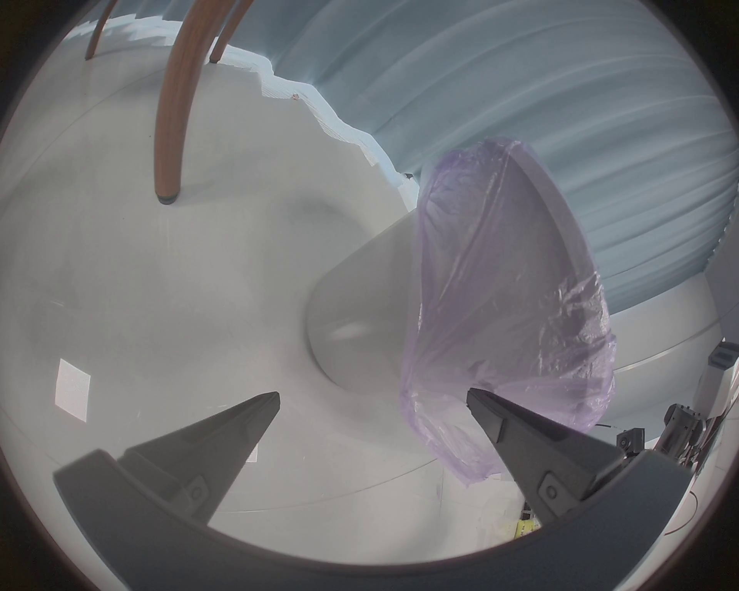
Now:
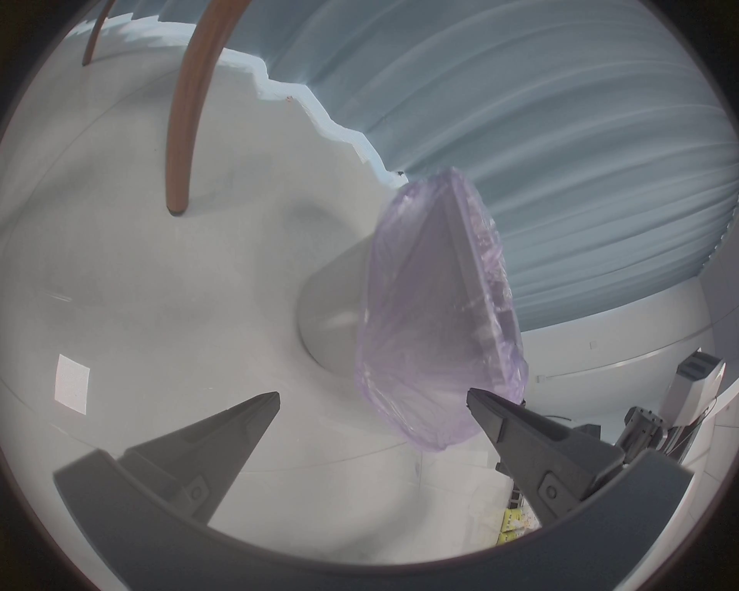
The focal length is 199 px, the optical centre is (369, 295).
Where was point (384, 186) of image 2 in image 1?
[394, 188]
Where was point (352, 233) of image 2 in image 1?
[365, 232]
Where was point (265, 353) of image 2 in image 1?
[267, 369]
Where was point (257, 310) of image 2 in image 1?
[257, 316]
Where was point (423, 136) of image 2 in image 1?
[434, 134]
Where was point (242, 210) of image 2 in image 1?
[242, 200]
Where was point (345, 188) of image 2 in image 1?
[355, 186]
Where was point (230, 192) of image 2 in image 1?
[230, 181]
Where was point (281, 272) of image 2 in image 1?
[287, 272]
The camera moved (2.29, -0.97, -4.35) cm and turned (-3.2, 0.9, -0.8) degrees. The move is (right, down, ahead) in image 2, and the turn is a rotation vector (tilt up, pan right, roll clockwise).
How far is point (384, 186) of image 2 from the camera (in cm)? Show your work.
Same point in image 1: (394, 188)
Lens distortion: too large to triangulate
Depth ≈ 57.3 cm
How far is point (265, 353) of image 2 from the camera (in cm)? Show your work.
Same point in image 1: (267, 369)
Lens distortion: too large to triangulate
Depth ≈ 22.7 cm
